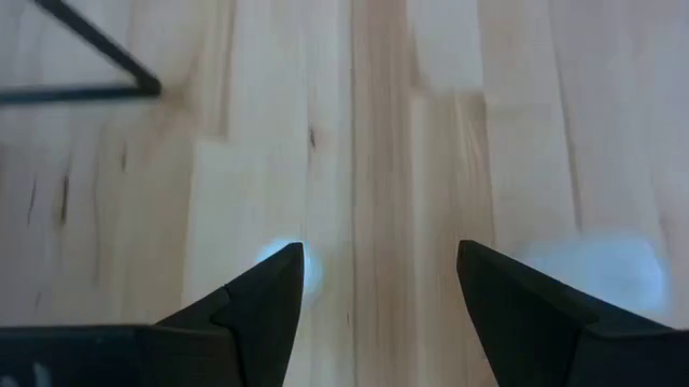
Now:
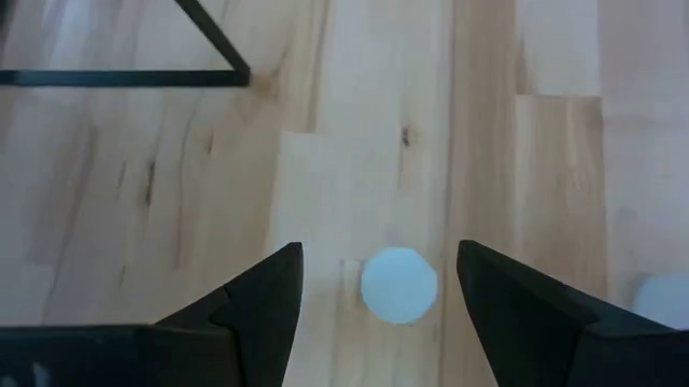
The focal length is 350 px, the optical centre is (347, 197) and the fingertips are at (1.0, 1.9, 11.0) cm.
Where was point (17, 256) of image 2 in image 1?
out of view
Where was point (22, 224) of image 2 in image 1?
out of view
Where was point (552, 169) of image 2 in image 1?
[445, 159]
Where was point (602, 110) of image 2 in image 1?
[485, 102]
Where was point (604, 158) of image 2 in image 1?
[489, 146]
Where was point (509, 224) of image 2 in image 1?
[410, 215]
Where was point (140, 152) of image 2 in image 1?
[51, 170]
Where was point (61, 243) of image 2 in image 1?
out of view
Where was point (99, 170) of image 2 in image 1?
[8, 192]
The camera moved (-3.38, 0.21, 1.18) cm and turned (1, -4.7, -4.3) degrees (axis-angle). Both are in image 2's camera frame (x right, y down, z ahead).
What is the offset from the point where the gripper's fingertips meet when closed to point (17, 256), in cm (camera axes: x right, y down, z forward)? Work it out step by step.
Match in image 1: out of view, so can't triangulate
Depth by eye ≈ 21.8 cm
Right of the camera ≈ -20.8 cm
Down from the camera ≈ 3.7 cm
From the fingertips = (right, down, depth) − fingertips = (-20.8, 3.7, 21.8) − (1.0, 1.9, 11.0) = (-21.8, 1.8, 10.8) cm
Between the fingers? no
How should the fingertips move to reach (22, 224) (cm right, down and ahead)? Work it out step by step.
Match in image 1: out of view, so can't triangulate
Depth by eye ≈ 22.2 cm
Right of the camera ≈ -20.9 cm
Down from the camera ≈ 1.7 cm
From the fingertips = (right, down, depth) − fingertips = (-20.9, 1.7, 22.2) − (1.0, 1.9, 11.0) = (-21.9, -0.2, 11.2) cm
Between the fingers? no
